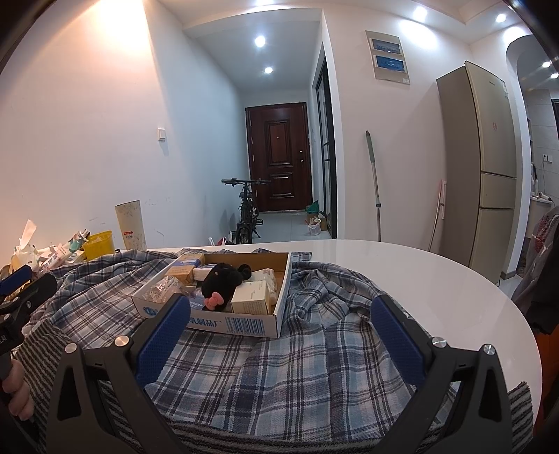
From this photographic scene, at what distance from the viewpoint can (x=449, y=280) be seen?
0.322 m

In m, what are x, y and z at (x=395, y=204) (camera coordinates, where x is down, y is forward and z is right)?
(-0.225, 1.484, 0.906)

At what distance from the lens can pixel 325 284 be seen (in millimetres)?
342

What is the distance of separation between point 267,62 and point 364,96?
75.29 inches

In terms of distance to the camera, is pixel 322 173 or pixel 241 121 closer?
pixel 322 173

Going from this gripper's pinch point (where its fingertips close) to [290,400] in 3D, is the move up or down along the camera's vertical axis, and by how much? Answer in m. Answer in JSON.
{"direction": "down", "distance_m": 0.121}

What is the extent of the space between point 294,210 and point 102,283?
160.58 inches

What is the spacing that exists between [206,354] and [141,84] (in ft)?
4.900

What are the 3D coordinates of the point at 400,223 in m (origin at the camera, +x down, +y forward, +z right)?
(-0.079, 1.519, 0.977)

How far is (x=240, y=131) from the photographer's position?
3474 millimetres

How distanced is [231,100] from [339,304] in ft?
11.360

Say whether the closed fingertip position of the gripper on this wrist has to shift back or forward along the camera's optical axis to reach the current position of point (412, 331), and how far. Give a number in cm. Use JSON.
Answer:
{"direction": "back", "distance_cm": 6.6}

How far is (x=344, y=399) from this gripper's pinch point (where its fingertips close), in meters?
0.135

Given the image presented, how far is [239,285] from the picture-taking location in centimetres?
28.7

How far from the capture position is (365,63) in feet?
3.843

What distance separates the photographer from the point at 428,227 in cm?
150.8

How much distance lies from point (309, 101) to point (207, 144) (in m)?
2.390

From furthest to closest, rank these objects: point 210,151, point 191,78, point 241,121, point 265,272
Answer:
point 241,121 > point 210,151 > point 191,78 > point 265,272

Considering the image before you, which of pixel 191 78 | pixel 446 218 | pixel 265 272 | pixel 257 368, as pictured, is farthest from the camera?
pixel 191 78

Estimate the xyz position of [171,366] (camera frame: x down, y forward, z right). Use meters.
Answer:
(0.163, 0.203, -0.132)

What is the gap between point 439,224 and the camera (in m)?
1.472

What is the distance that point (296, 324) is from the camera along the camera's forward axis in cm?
25.8

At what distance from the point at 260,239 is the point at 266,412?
277.7cm

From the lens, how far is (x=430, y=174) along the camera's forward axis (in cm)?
138.7

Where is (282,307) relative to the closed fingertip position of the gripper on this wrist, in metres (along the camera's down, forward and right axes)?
(0.063, 0.146, 0.005)

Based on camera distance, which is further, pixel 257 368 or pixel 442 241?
pixel 442 241

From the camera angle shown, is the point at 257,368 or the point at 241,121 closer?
the point at 257,368
